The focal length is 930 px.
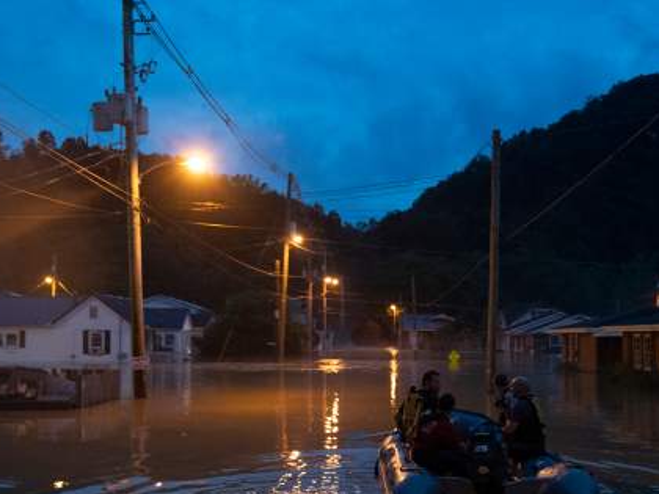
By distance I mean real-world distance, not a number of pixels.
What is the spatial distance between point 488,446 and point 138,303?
17664 millimetres

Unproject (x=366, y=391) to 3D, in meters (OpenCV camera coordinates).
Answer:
(1.30, 5.07, 32.19)

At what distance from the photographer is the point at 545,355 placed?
73.0 meters

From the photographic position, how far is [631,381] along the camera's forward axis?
33.7 meters

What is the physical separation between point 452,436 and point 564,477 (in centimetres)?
139

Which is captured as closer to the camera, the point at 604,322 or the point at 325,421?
the point at 325,421

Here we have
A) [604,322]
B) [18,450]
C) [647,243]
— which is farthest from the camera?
[647,243]

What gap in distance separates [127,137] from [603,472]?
1732cm

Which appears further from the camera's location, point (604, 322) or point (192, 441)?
point (604, 322)

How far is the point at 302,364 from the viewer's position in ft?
178

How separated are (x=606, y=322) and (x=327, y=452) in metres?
27.6

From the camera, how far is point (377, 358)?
2583 inches

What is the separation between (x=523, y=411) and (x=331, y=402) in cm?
1610

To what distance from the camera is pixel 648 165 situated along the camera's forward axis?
229 ft

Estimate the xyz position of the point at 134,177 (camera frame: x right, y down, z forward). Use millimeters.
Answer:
(-5369, -1880, 26098)

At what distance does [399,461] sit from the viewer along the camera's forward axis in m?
11.0

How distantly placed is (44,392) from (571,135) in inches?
1847

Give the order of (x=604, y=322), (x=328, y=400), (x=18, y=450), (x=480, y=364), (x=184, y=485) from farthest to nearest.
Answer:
(x=480, y=364)
(x=604, y=322)
(x=328, y=400)
(x=18, y=450)
(x=184, y=485)

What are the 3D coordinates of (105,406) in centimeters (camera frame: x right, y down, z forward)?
(-631, 454, 2637)

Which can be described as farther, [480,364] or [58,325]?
[480,364]

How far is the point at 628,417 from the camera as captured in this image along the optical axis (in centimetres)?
2217

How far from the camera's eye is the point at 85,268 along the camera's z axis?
7976 centimetres

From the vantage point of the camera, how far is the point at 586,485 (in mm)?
9947
